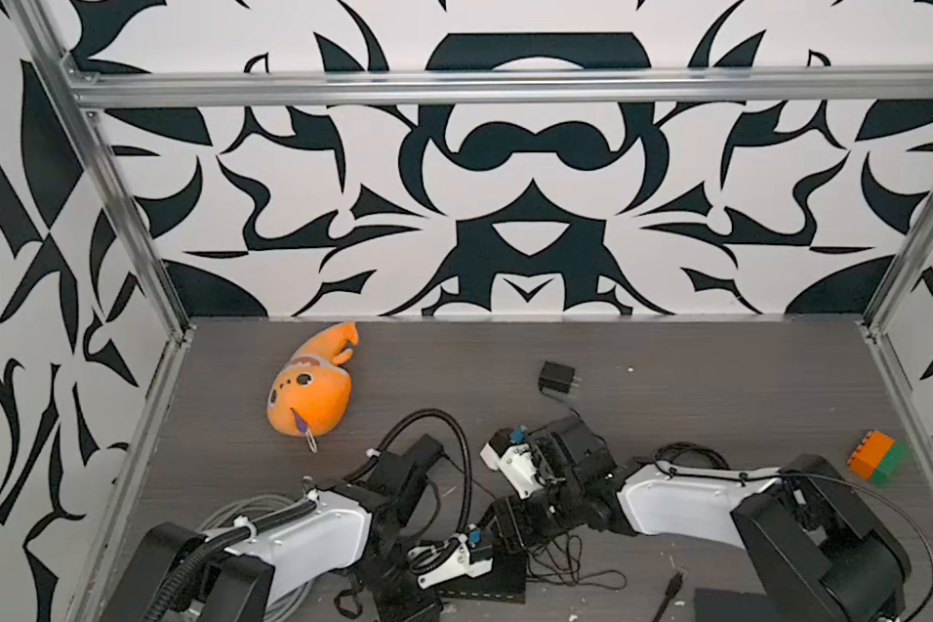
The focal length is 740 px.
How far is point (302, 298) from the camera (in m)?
1.262
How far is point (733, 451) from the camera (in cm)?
106.5
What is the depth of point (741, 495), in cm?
60.0
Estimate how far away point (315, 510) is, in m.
0.629
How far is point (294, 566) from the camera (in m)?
0.569
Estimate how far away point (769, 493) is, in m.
0.597
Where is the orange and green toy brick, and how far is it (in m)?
(878, 457), 1.042 m
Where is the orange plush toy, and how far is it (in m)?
(311, 395), 1.033 m
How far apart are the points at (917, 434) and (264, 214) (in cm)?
106.8
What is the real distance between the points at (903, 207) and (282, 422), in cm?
98.5
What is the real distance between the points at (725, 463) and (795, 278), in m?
0.388
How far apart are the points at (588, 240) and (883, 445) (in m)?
0.529
